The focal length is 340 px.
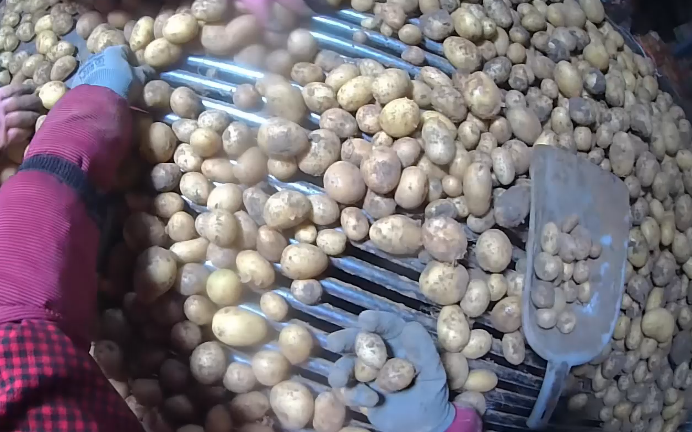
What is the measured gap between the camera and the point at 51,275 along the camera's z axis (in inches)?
6.02

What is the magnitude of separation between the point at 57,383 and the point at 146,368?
0.780 feet

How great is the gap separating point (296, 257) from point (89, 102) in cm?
25.8

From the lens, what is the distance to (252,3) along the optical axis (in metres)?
0.349

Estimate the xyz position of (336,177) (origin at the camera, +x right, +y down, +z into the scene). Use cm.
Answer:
(-1.0, -4.0, 35.5)

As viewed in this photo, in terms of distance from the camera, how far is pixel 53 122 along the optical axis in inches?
8.14

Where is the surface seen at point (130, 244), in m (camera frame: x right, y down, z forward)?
(-0.239, 0.032, 0.324)

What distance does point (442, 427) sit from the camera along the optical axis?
27.9 cm

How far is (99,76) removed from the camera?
10.98 inches

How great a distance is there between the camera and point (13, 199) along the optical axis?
0.505 feet

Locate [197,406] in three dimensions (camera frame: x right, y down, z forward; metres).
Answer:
(-0.161, 0.225, 0.322)

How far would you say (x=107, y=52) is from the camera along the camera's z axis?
0.972 feet

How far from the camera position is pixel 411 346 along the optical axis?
0.267 meters

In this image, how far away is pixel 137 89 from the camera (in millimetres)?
323

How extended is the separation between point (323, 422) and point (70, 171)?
357 mm

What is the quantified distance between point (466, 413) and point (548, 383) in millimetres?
116
